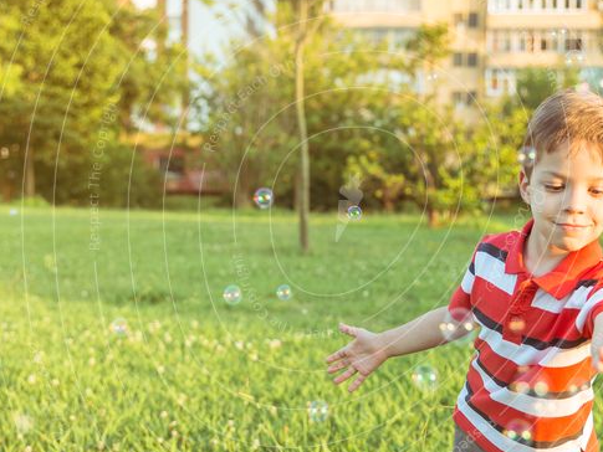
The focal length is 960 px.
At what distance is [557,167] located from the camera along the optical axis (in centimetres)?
204

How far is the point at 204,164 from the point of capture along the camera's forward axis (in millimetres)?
6449

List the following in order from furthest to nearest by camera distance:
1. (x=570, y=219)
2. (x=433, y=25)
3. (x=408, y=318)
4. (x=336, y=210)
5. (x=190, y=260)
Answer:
(x=336, y=210)
(x=190, y=260)
(x=408, y=318)
(x=433, y=25)
(x=570, y=219)

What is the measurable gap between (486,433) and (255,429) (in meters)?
1.24

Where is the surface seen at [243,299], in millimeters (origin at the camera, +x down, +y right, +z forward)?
(429, -338, 5568)

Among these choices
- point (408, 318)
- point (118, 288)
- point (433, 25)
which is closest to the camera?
point (433, 25)

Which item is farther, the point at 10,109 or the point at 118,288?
the point at 10,109

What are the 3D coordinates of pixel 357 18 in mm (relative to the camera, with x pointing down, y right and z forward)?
(-1138, 307, 5244)

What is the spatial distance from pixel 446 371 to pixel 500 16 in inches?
57.1

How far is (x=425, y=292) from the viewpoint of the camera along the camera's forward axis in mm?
5703

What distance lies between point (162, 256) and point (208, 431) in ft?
14.2

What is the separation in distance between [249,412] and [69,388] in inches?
31.5

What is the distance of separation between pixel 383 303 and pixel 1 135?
4.58 metres

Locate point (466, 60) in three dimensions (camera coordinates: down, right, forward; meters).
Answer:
(-1.04, 1.04, 5.99)

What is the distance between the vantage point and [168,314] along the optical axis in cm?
525

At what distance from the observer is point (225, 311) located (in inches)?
211

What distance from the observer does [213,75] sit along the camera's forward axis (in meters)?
5.76

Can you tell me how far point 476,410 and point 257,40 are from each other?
14.7 feet

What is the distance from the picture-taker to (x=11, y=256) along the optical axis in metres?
7.94

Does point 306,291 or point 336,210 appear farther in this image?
point 336,210

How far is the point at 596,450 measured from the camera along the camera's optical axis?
7.20ft

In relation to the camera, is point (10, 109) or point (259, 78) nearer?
point (259, 78)

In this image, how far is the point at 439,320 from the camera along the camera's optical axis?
7.49ft
